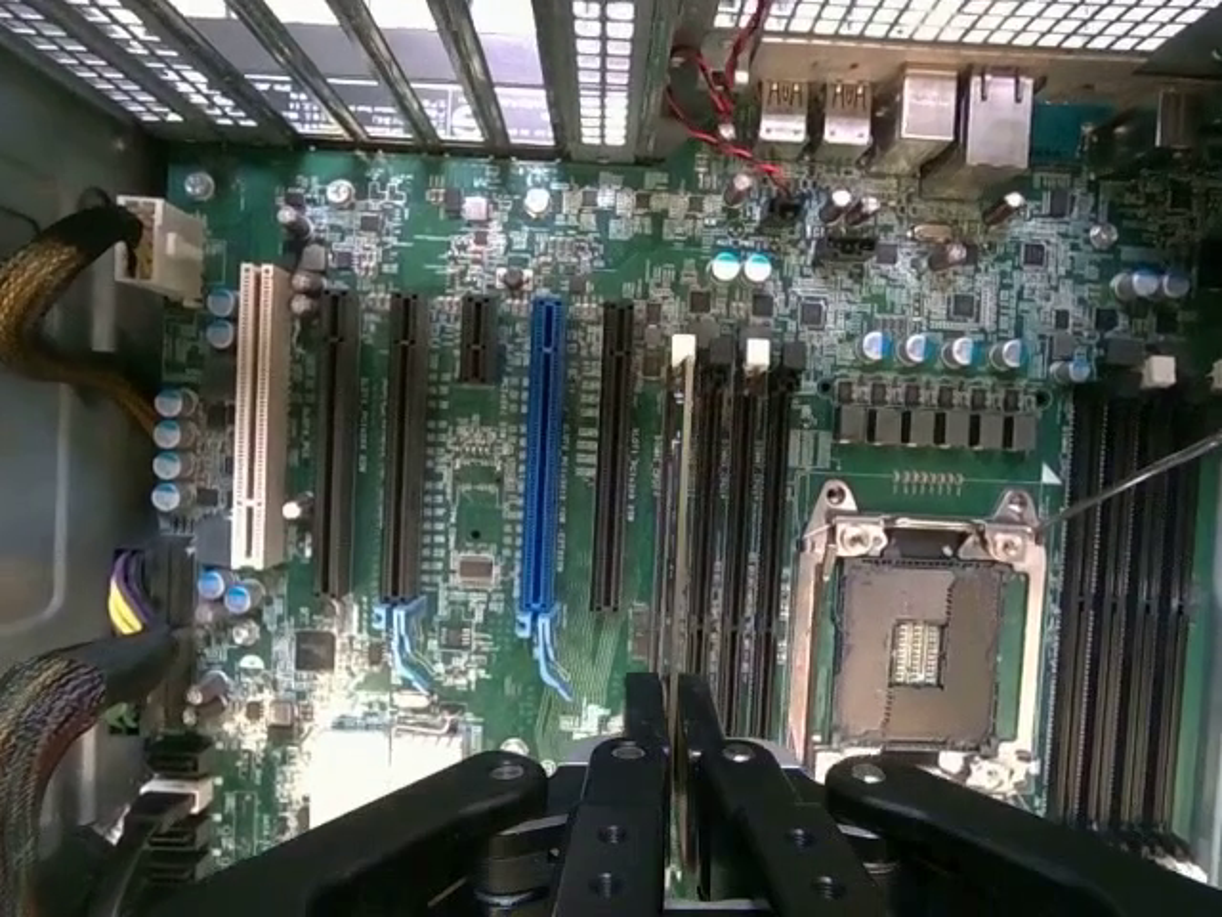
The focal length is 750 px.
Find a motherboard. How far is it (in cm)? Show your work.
Position in the image: (520, 434)
Opposite edges: (159, 509), (1069, 468)
Apparent size = √((1069 - 159)² + (509 - 468)²) = 911 px
Physical size ≈ 27.0 cm
Depth = focal length · physical size / apparent size = 750 · 27.0 / 911 = 22.2 cm
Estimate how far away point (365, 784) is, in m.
0.23
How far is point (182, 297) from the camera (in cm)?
21.5
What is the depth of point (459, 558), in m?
0.23
